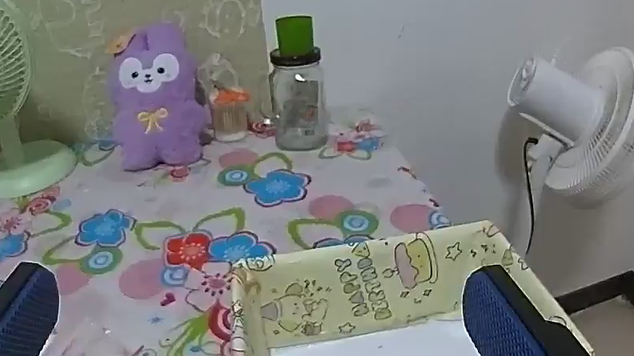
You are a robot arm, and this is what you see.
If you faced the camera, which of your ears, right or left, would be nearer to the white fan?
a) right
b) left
b) left
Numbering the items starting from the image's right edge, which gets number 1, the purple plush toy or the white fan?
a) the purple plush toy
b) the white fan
b) the white fan
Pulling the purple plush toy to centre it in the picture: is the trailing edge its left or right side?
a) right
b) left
b) left
